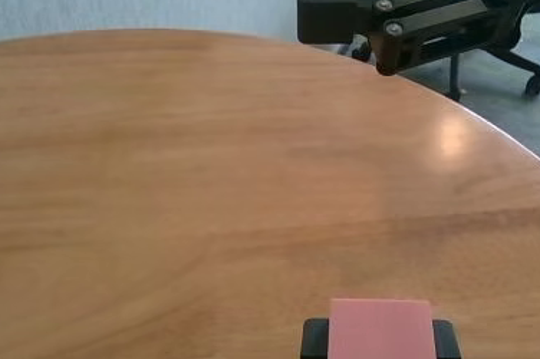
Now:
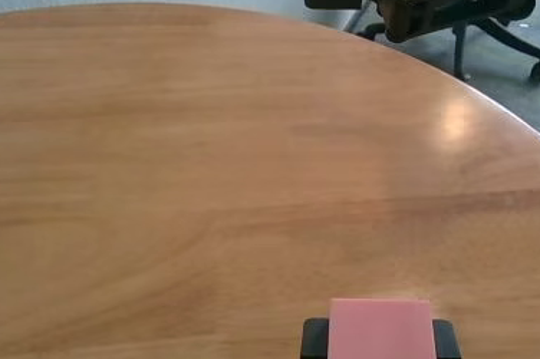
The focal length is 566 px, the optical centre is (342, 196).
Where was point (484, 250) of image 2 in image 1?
[479, 269]
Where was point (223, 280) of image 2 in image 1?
[222, 304]
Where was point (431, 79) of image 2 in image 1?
[425, 100]
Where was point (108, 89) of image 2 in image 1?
[108, 115]
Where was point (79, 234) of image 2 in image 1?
[81, 260]
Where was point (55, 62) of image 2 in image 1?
[55, 89]
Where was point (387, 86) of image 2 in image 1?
[381, 108]
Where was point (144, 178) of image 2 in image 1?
[144, 203]
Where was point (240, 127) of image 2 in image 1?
[238, 150]
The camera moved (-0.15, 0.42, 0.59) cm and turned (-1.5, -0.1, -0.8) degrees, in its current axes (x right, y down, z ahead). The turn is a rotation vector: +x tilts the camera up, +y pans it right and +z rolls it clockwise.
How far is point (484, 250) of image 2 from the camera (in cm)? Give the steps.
In image 1: (479, 269)
Lens distortion: small
Without the rotation = (479, 269) rotated by (1.5, 0.1, 0.8) degrees = (479, 256)
Shift in y = 256 − 250 = 6 px, too small to triangulate
Estimated depth ≈ 30.3 cm
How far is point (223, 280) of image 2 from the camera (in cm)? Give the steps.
In image 1: (222, 304)
Lens distortion: small
Without the rotation = (222, 304) rotated by (1.5, 0.1, 0.8) degrees = (222, 287)
Shift in y = 287 − 280 = 7 px, too small to triangulate
Estimated depth ≈ 27.4 cm
